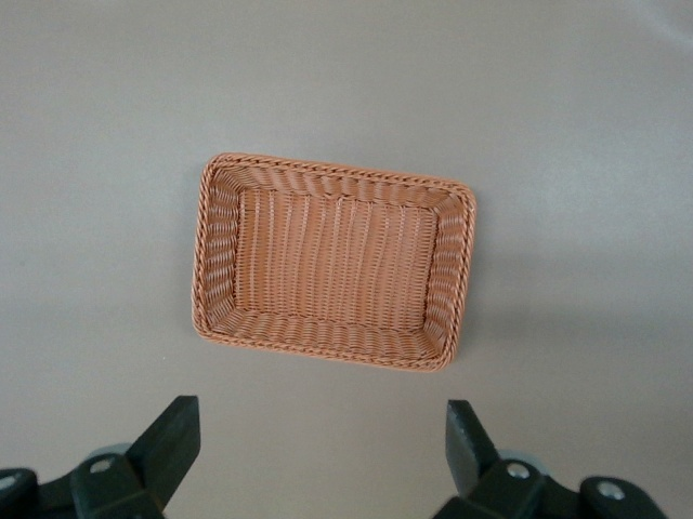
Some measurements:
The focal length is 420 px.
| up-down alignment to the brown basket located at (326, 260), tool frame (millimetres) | 31 up |
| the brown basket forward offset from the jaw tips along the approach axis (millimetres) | 424 |
